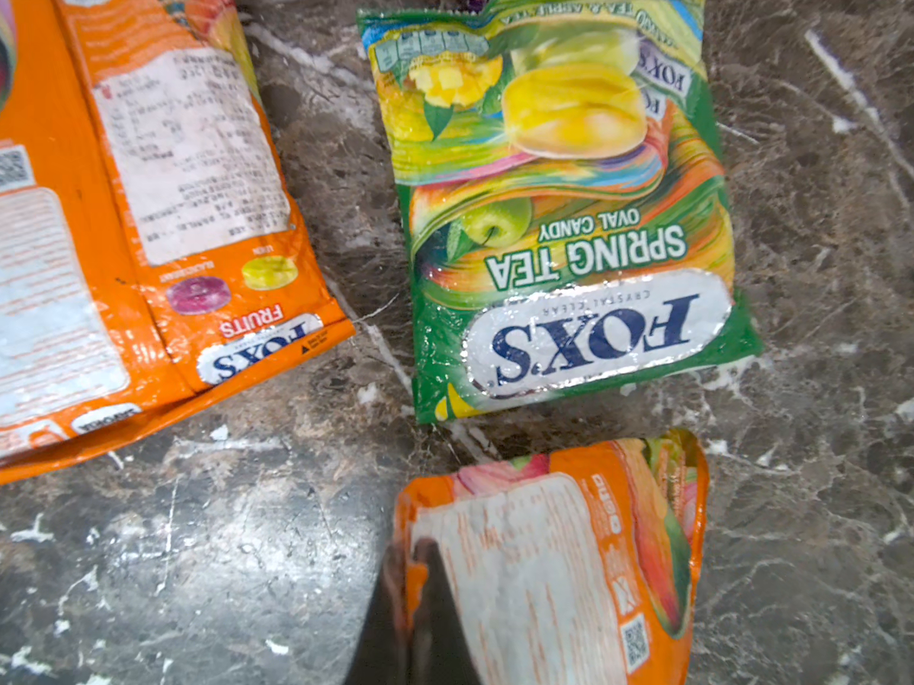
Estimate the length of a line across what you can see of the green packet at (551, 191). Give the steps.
True span ~ 12.2 cm
Opposite edges: (402, 215), (721, 164)
Span in the image = sqrt((721 - 402)**2 + (215 - 164)**2) = 323 px
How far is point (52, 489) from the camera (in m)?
0.158
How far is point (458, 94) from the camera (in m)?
0.137
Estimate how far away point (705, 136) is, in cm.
15.1
